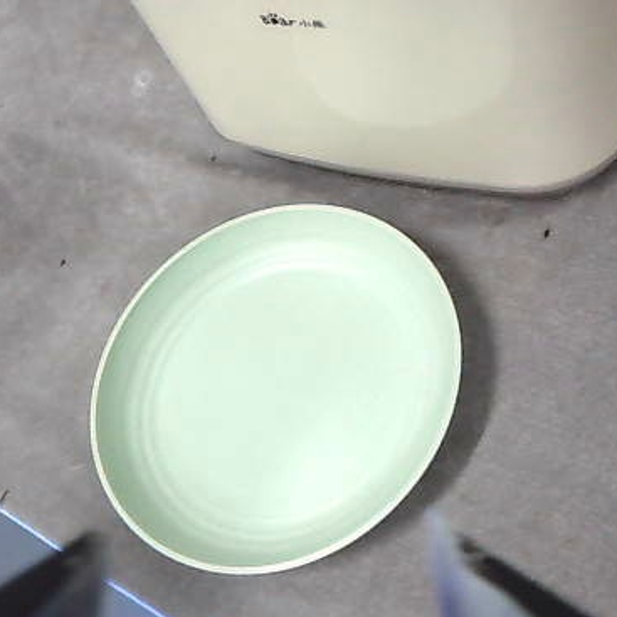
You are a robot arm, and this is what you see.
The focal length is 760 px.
How much does the wrist need to advance for the fingertips to be even with the plate at 278,384? No need to be exact. Tell me briefly. Looking down the gripper's axis, the fingertips are behind the plate at 278,384 by 10 in.
